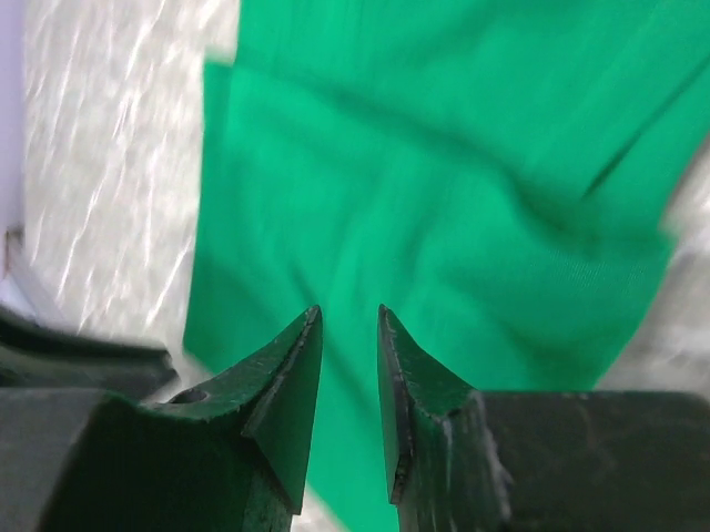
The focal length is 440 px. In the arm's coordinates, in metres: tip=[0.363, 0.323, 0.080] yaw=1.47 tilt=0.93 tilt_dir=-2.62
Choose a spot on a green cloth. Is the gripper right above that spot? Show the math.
Green cloth: pixel (464, 165)
Where the gripper would land: (432, 289)
Error right in the picture ≈ 0.015 m
Error up in the picture ≈ 0.053 m
Picture right, in the arm's axes = (cos(yaw), sin(yaw)) = (cos(1.47), sin(1.47)) = (0.101, 0.995)
Picture up, in the arm's axes = (-sin(yaw), cos(yaw)) = (-0.995, 0.101)
Move = error right × picture right + error up × picture up = 0.015 × (0.101, 0.995) + 0.053 × (-0.995, 0.101) = (-0.051, 0.020) m
Target = tip + move = (0.363, 0.323) + (-0.051, 0.020) = (0.312, 0.343) m
Distance to move = √((-0.051)² + 0.020²) = 0.055 m
Lined up (within 0.02 m)? 0.055 ≥ 0.02, so no
